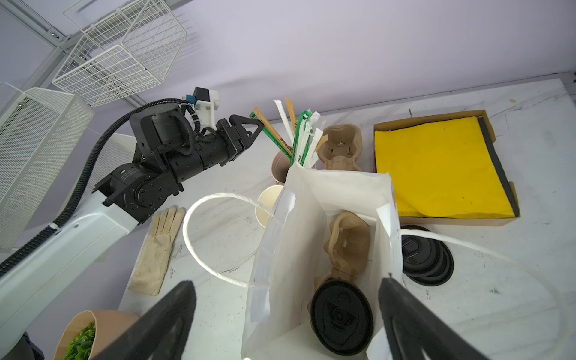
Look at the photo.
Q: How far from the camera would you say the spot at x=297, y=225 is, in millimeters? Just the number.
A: 322
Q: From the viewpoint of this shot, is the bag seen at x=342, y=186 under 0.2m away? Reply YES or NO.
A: NO.
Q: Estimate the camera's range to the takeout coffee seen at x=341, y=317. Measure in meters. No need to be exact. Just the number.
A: 0.29
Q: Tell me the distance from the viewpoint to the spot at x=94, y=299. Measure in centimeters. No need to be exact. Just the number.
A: 59
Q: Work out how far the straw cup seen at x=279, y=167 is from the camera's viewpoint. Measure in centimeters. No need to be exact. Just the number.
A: 49
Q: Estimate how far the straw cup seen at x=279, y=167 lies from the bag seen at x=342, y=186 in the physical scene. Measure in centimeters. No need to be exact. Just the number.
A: 23
